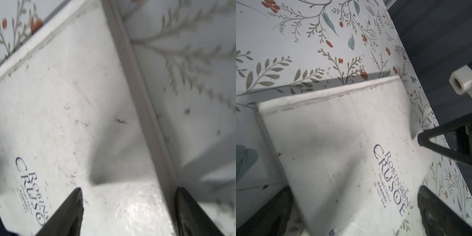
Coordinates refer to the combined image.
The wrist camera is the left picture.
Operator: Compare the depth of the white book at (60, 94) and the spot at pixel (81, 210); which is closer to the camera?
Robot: The spot at pixel (81, 210)
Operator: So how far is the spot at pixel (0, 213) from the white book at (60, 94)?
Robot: 18.3 centimetres
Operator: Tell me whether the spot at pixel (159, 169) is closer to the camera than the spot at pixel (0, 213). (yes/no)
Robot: Yes
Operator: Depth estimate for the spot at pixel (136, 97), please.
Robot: 8.6 centimetres
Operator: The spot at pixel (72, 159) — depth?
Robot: 11.6 centimetres
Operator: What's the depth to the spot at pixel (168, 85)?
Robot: 8.4 centimetres
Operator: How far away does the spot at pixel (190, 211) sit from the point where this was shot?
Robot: 7.5 centimetres
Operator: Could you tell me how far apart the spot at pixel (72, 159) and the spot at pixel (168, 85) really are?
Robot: 8.1 centimetres
